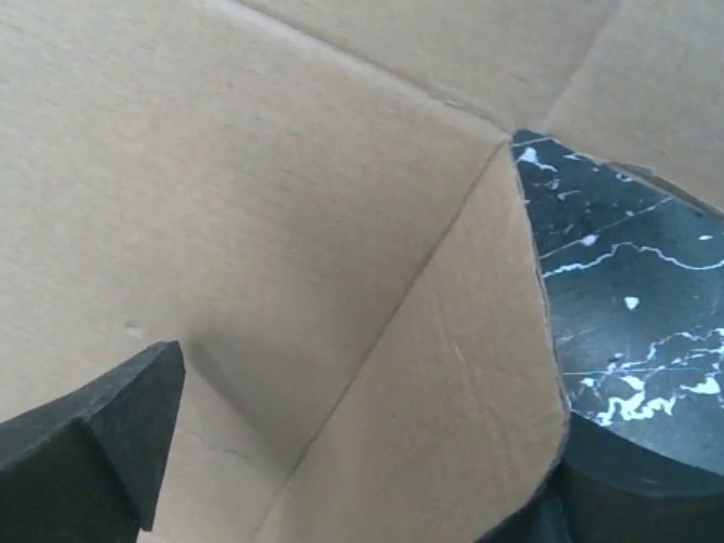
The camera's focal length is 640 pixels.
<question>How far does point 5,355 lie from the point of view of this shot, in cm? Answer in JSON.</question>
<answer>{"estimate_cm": 15.8}</answer>
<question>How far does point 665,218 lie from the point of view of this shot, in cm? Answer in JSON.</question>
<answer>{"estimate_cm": 23.3}</answer>
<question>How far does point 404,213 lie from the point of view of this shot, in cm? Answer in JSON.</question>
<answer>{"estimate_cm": 13.2}</answer>
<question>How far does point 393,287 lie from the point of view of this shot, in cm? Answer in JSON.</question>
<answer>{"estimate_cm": 13.9}</answer>
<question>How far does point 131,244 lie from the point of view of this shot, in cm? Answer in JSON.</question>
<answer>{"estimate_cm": 14.1}</answer>
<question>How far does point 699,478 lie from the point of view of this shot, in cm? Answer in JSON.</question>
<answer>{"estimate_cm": 7.0}</answer>
